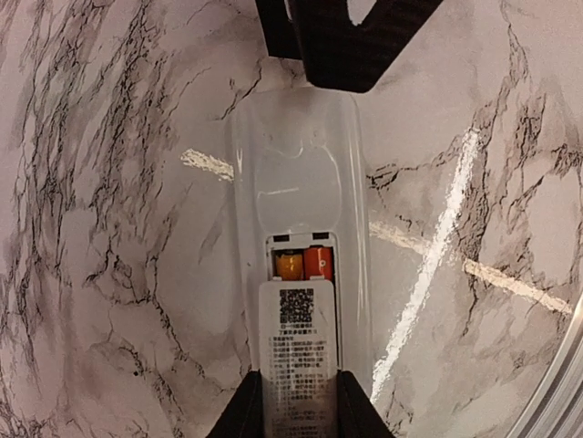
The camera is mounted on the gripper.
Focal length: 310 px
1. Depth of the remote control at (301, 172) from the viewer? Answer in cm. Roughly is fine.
10
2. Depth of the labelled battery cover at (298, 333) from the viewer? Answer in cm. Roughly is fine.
9
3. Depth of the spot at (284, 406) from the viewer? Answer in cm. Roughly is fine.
8
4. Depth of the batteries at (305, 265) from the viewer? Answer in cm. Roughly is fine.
11
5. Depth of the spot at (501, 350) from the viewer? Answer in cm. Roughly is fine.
12
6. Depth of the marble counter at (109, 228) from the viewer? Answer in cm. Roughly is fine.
14
